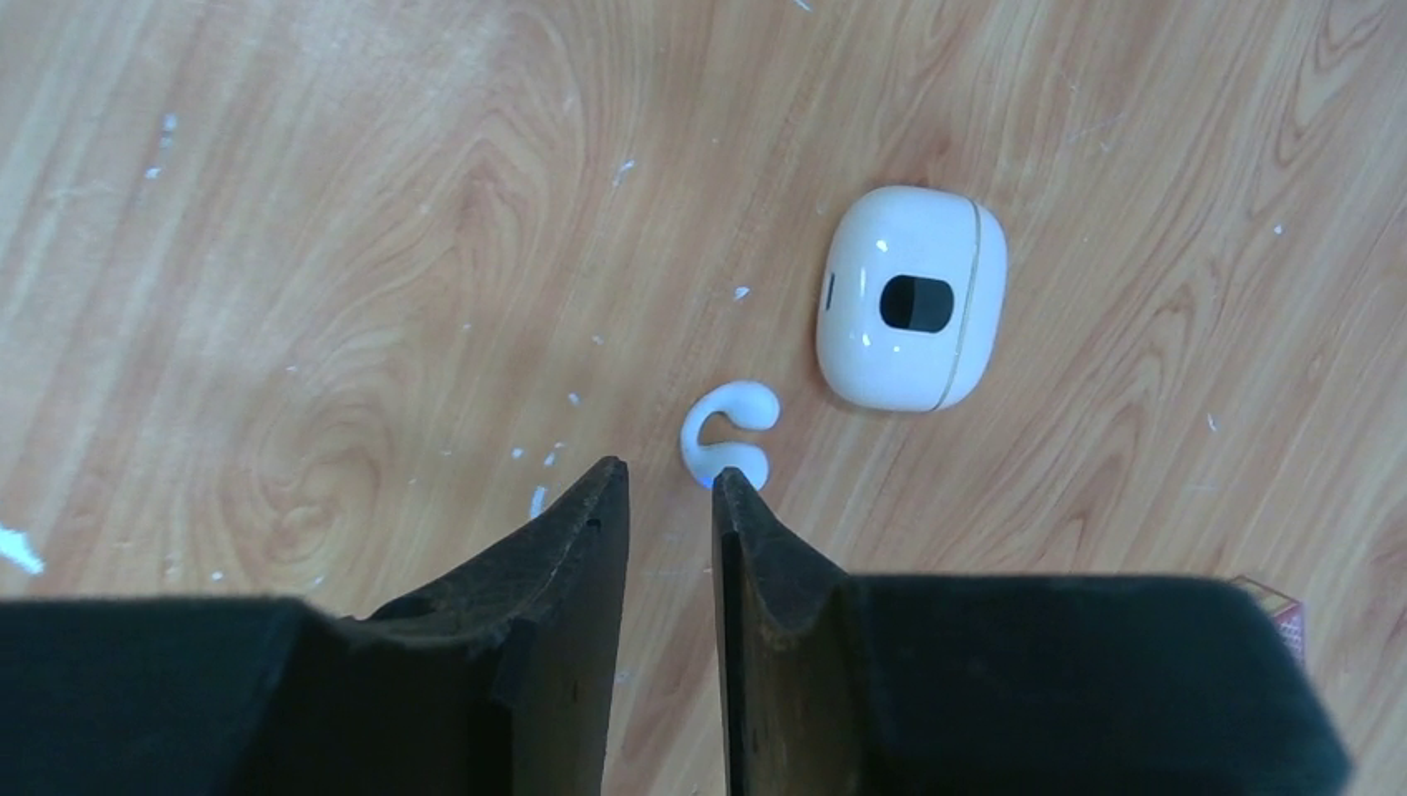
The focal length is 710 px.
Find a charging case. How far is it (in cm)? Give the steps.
Position in the image: (916, 264)
Opposite edges: (889, 409), (932, 190)
Size in the image = √((932 - 889)² + (409 - 190)²) = 223 px
True size ≈ 5.2 cm
Distance = focal length × true size / size in the image = 710 × 5.2 / 223 = 16.6 cm
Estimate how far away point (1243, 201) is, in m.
0.219
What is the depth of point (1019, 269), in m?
0.198
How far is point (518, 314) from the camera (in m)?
0.159
